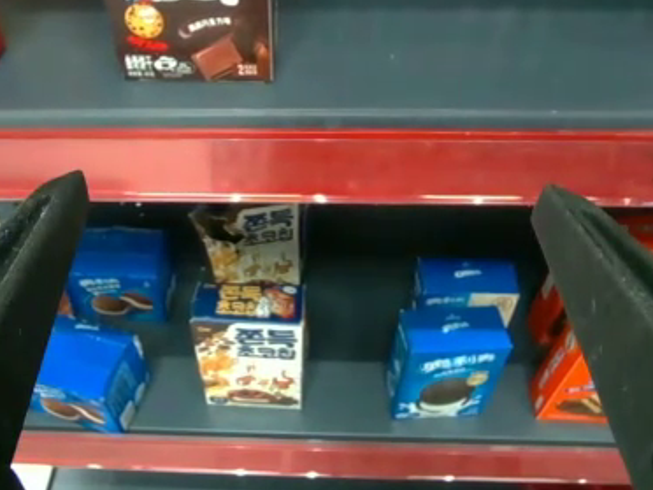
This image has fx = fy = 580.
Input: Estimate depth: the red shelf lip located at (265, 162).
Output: Approx. 12 in
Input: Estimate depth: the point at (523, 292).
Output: Approx. 31 in
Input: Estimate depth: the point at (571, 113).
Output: Approx. 13 in
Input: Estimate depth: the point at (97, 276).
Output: Approx. 26 in
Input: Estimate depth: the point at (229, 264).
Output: Approx. 27 in
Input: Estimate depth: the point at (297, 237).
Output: Approx. 27 in
